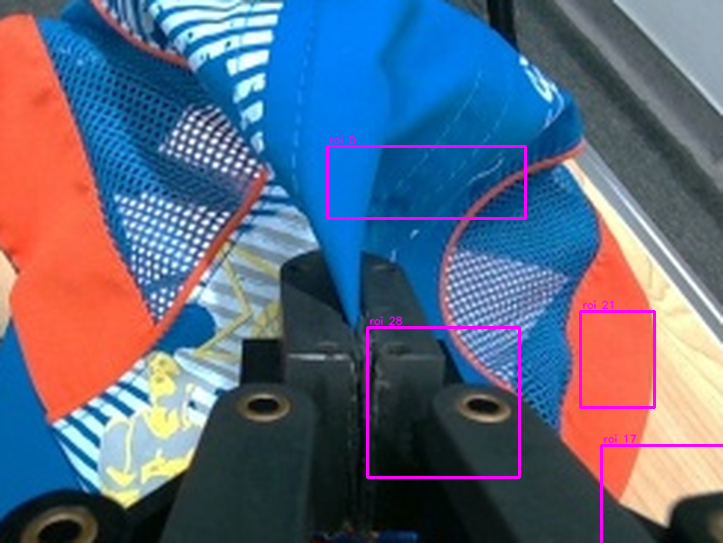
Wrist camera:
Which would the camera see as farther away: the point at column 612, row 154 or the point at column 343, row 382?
the point at column 612, row 154
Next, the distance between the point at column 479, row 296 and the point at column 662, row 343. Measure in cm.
37.6 cm
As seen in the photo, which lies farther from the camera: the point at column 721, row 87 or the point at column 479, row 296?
the point at column 721, row 87
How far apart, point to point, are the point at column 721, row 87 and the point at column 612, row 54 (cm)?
24.9 cm
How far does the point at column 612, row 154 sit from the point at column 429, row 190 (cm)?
141.2 cm
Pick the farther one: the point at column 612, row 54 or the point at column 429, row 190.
the point at column 612, row 54
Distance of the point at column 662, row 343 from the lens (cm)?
47.0 cm
